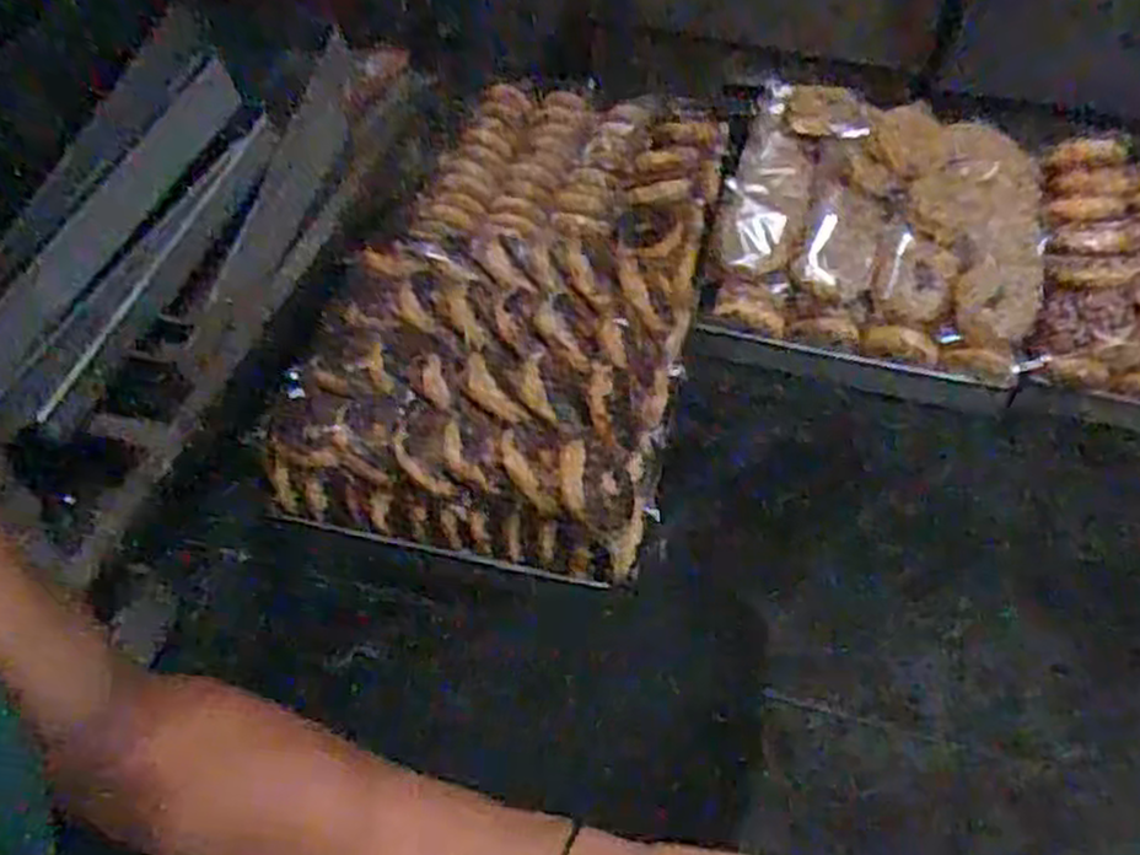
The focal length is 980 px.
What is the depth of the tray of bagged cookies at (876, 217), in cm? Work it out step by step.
Edges: (722, 195), (1044, 260)
Real size ≈ 42.5 cm
Apparent size = √((1044 - 722)² + (260 - 195)²) = 328 px
Distance from the camera = focal length · real size / apparent size = 980 · 42.5 / 328 = 127.0 cm
